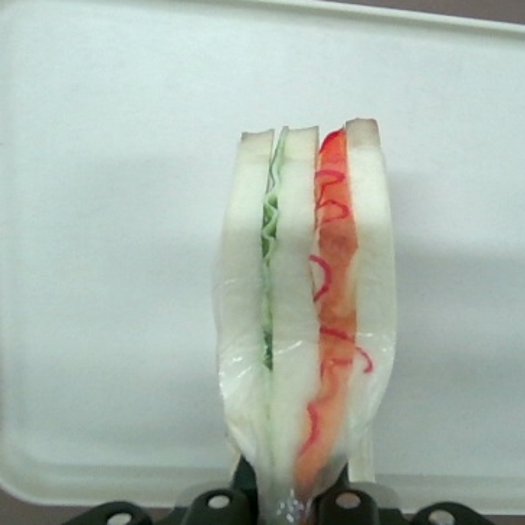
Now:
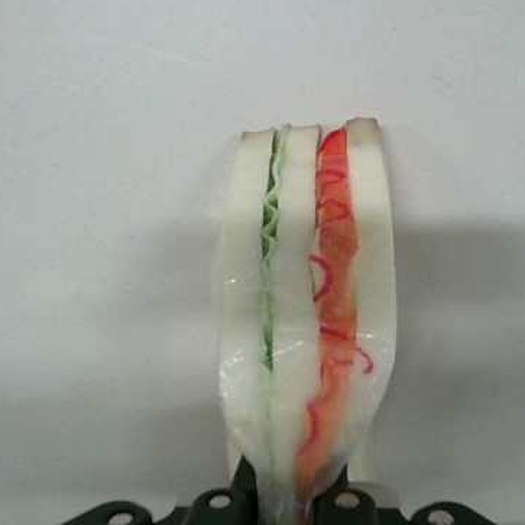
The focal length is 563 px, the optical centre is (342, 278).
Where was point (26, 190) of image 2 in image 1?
[150, 214]
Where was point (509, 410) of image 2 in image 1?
[472, 392]
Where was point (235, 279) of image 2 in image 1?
moved
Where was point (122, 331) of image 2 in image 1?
[204, 318]
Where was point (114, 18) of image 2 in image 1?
[226, 104]
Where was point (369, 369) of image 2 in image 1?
moved
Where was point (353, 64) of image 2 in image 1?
[384, 148]
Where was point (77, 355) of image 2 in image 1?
[170, 332]
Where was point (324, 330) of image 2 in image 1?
moved
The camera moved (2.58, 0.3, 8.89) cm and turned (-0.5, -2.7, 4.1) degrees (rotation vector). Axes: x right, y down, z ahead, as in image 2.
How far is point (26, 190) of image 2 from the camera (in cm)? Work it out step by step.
In image 1: (150, 214)
Lens distortion: small
With the camera's turn undone = (150, 214) rotated by (0.5, 2.7, -4.1) degrees = (175, 223)
Disparity in x = 175 − 26 = 149 px
Pixels from centre = 175 − 342 = -167 px
Depth = (focal length × move right − pixels from centre × move ahead) ÷ disparity = (563 × 2.58 − (-167) × 8.89) ÷ 149 = (1452.54 − (-1484.63)) ÷ 149 = 2937.17 ÷ 149 = 19.7 cm
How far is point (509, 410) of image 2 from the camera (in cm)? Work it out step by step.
In image 1: (472, 392)
Lens distortion: small
With the camera's turn undone = (472, 392) rotated by (0.5, 2.7, -4.1) degrees = (508, 378)
Disparity in y = 378 − 410 = -32 px
Pixels from centre = 378 − 278 = 100 px
Depth = (focal length × move down − pixels from centre × move ahead) ÷ disparity = (563 × 0.3 − 100 × 8.89) ÷ (-32) = (168.9 − 889) ÷ (-32) = -720.1 ÷ (-32) = 22.5 cm
